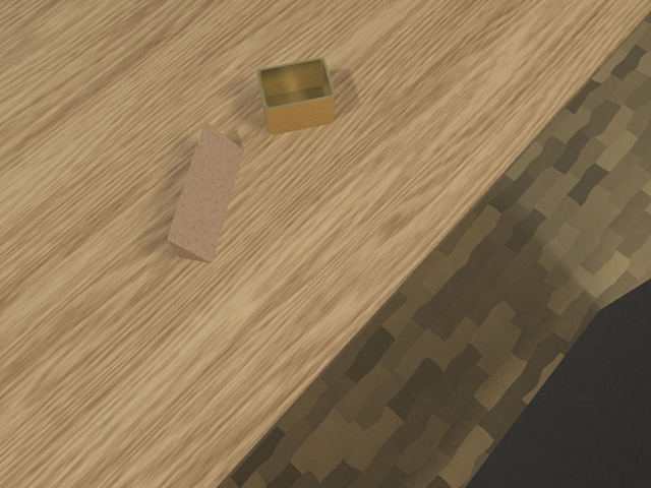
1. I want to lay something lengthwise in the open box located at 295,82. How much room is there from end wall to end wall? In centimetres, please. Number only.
7
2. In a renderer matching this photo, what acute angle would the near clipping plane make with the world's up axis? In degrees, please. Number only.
68
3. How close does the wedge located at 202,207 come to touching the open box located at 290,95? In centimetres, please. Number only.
3
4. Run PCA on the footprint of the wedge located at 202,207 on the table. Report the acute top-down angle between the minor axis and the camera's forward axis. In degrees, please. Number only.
79
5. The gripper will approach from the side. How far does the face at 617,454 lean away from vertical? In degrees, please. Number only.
0
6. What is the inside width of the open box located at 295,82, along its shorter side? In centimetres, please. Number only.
5
